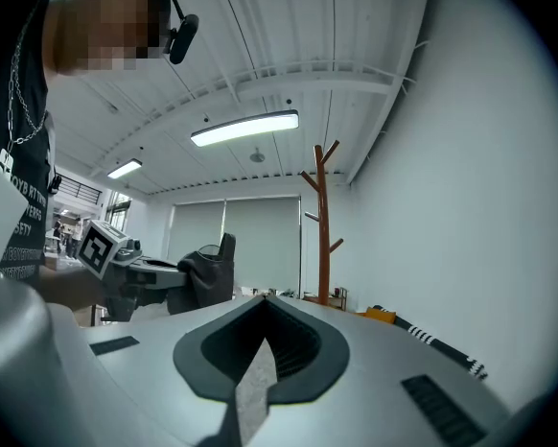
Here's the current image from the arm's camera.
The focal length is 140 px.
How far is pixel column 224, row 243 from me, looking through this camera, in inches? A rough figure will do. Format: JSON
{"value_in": 11}
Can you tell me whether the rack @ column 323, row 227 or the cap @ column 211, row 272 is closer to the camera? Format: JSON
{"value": "cap"}
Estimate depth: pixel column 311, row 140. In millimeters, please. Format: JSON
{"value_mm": 1920}
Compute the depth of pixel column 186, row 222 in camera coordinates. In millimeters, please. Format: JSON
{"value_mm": 3299}
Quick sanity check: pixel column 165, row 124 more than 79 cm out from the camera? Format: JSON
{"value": true}
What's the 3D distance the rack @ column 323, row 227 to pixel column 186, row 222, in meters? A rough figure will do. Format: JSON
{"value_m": 3.78}
